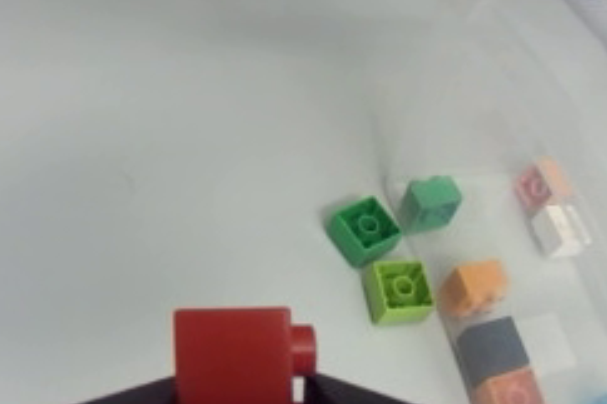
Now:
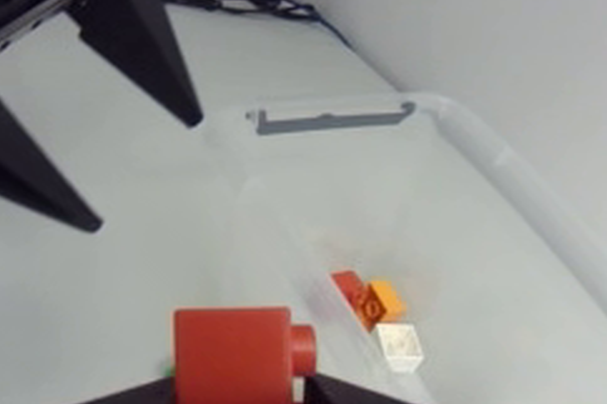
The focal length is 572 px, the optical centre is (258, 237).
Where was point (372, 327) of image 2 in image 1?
[539, 207]
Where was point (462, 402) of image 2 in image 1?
out of view
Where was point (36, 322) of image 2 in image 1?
[187, 151]
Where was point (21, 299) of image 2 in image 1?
[171, 127]
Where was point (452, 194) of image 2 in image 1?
out of view
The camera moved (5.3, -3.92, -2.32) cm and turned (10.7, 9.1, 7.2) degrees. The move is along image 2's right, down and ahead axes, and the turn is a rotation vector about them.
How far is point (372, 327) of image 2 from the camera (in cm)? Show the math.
Match in image 1: (539, 207)
Lens distortion: too large to triangulate
Estimated depth ≈ 43.2 cm
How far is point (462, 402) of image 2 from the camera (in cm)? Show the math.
Match in image 1: out of view, so can't triangulate
Estimated depth ≈ 38.5 cm
